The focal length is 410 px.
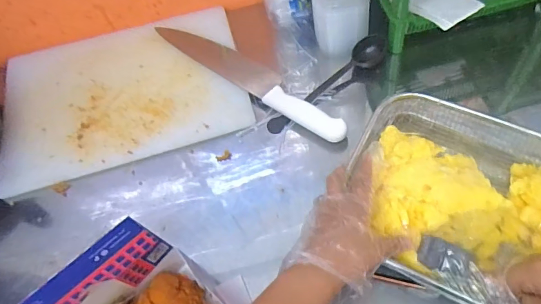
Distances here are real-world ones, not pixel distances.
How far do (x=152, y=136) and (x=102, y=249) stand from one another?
24.3cm

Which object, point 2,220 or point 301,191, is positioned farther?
point 2,220

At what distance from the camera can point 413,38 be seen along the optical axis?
59.9 centimetres

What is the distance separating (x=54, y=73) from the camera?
0.669m

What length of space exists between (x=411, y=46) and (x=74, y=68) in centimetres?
51.5

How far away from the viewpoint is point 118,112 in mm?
623

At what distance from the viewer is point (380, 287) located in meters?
0.456

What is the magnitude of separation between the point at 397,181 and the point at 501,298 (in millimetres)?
162

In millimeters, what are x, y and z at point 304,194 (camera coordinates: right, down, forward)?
(46, 55, 527)

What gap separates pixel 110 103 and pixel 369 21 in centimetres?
39.7

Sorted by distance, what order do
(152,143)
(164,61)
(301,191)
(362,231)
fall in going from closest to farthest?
(362,231) → (301,191) → (152,143) → (164,61)

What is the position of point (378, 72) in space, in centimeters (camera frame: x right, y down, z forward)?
(18.0, -13.1, 65.6)

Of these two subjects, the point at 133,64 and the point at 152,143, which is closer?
the point at 152,143

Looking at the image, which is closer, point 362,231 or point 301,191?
point 362,231

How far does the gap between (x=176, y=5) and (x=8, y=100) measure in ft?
0.912

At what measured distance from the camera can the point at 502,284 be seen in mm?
368

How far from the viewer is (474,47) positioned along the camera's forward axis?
674mm

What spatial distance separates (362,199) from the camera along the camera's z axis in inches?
16.52

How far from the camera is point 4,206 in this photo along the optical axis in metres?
0.593

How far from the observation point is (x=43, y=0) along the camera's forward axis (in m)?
0.614

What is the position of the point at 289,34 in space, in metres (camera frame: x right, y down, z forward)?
(0.034, -0.195, 0.679)

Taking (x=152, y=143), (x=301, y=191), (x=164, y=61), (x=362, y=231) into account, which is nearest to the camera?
(x=362, y=231)

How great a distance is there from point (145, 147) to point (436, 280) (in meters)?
0.408
